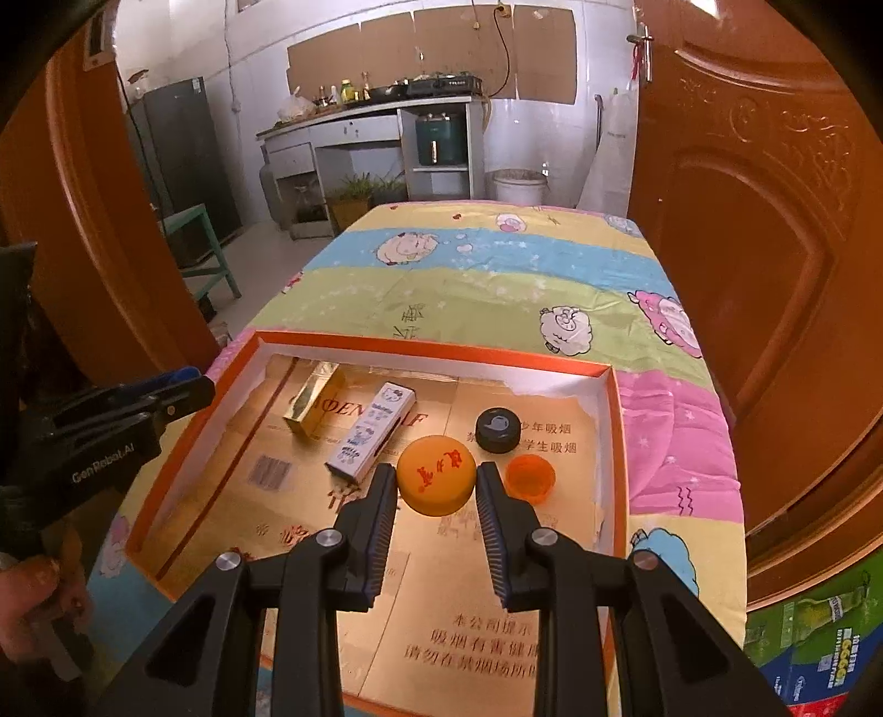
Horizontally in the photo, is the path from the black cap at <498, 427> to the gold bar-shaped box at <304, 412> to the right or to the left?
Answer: Left
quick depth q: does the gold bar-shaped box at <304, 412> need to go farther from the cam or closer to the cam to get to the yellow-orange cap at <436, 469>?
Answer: Closer
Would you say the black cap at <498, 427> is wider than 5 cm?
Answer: Nope
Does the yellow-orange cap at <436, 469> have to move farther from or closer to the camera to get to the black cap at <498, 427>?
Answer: Farther
